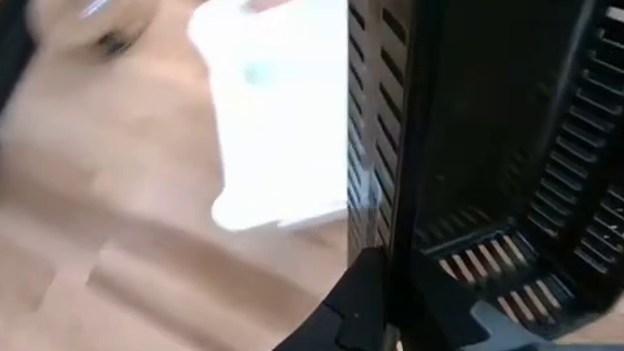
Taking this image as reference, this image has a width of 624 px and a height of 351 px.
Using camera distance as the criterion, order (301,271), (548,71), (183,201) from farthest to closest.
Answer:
(183,201), (301,271), (548,71)

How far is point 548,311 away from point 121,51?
0.49 m

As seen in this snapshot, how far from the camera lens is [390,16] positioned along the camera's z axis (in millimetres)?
88

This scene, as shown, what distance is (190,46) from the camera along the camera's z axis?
1.533 feet

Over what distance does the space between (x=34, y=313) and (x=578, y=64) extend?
20.32 inches

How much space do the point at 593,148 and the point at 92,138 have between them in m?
0.47

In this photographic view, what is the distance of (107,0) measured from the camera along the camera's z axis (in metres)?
0.48

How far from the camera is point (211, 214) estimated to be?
40.4 cm

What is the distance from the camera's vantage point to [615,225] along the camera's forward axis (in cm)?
20.9

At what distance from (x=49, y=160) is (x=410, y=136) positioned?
50.9 centimetres

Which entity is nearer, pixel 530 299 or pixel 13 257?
pixel 530 299

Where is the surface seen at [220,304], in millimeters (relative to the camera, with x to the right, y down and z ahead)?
(-81, 114, 376)

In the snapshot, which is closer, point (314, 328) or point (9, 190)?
point (314, 328)

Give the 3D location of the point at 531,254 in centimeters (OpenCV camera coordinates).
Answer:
(13.6, 4.9, 24.9)

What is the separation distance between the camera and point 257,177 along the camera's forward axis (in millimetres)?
394

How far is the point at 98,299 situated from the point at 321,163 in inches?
10.06

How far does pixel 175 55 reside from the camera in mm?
470

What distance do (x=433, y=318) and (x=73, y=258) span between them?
1.519ft

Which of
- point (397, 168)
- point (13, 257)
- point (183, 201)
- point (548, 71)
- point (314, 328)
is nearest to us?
point (314, 328)

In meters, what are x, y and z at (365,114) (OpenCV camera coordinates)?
(0.015, -0.017, 0.116)

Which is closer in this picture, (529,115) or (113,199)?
(529,115)

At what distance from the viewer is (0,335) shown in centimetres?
44.8

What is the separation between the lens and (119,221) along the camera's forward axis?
17.18 inches
